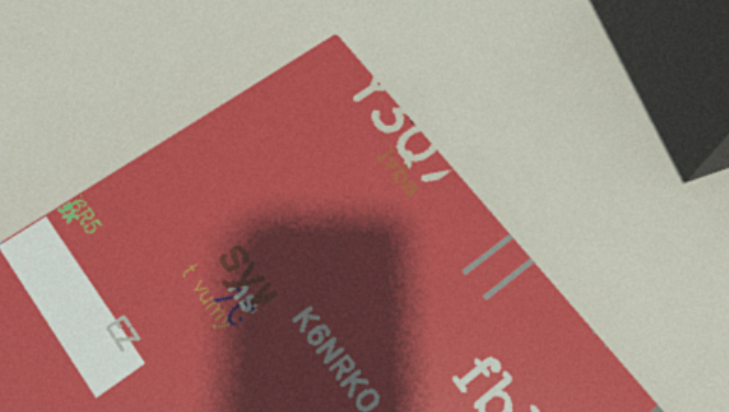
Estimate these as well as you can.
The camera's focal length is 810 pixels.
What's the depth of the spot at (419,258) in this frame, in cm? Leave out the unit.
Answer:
16.7
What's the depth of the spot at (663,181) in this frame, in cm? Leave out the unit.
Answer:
18.6
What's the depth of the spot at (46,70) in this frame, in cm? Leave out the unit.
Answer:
20.0
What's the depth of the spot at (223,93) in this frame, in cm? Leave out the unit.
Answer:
19.7
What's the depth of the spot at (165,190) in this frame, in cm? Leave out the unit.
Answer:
17.3
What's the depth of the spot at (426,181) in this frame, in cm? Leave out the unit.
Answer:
17.3
